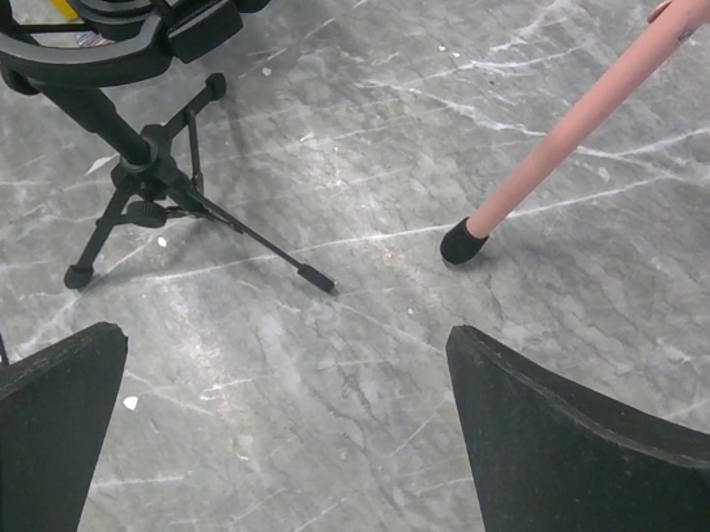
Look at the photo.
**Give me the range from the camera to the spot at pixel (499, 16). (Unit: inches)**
around 15.0 in

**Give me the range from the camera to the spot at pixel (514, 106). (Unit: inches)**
around 14.2 in

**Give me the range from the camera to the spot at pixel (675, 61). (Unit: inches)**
around 13.9 in

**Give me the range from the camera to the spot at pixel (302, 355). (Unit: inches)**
around 13.2 in

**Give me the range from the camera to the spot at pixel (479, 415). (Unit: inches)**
around 5.0 in

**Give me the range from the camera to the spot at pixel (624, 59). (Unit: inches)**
around 9.0 in

